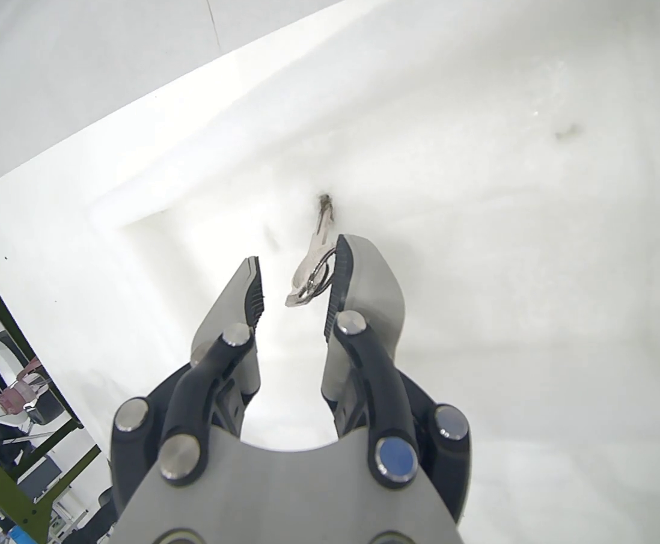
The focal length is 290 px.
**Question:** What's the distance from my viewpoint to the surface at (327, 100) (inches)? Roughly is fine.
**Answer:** Roughly 5 in from the viewpoint.

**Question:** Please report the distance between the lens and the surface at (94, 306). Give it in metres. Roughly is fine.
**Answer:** It's about 0.27 m away.

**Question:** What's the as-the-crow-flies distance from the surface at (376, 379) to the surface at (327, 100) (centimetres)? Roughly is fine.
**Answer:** Roughly 11 cm in a straight line.

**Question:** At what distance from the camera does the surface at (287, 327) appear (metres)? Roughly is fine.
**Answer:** 0.19 m or so.

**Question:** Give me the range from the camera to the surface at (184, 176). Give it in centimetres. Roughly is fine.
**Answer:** Roughly 13 cm from the viewpoint.

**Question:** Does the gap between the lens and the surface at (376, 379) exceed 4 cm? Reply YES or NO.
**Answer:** YES.

